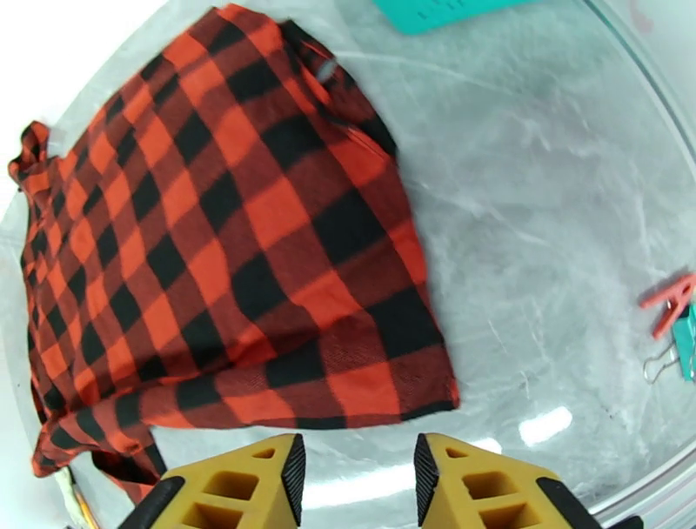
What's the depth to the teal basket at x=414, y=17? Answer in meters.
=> 0.23
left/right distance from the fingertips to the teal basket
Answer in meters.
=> 0.04 right
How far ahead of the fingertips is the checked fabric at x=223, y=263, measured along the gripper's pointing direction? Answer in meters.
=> 0.18
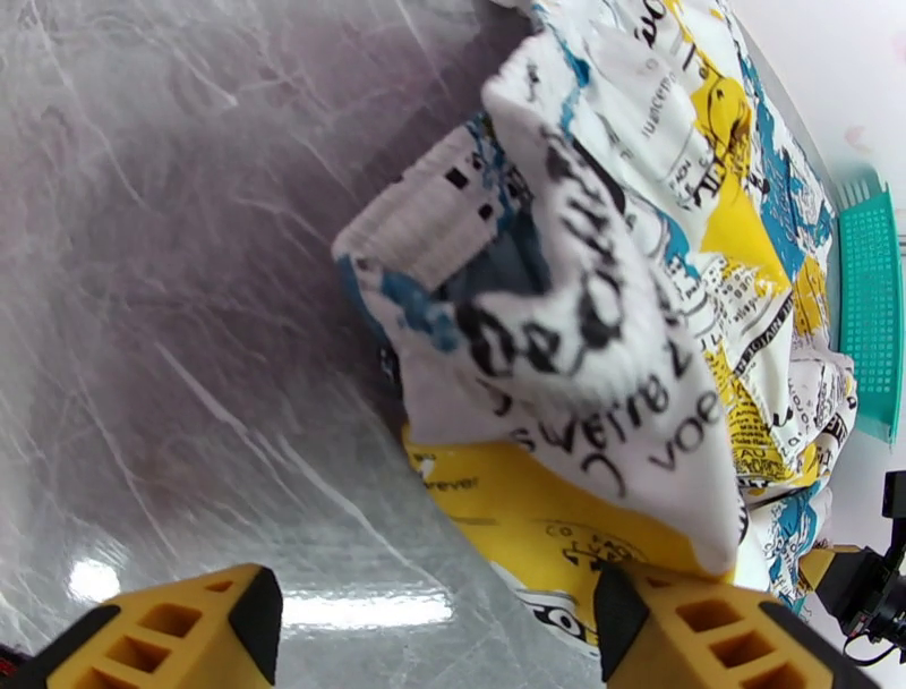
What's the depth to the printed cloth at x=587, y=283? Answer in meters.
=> 0.06
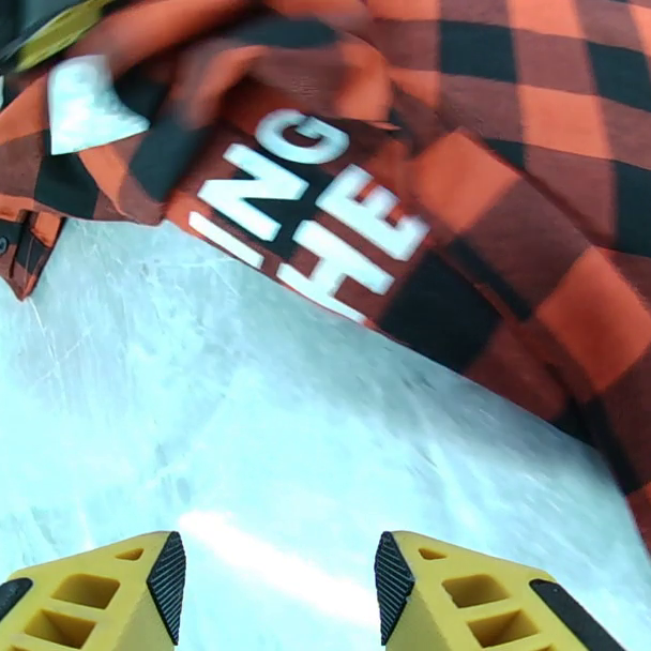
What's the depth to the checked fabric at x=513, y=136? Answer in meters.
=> 0.16
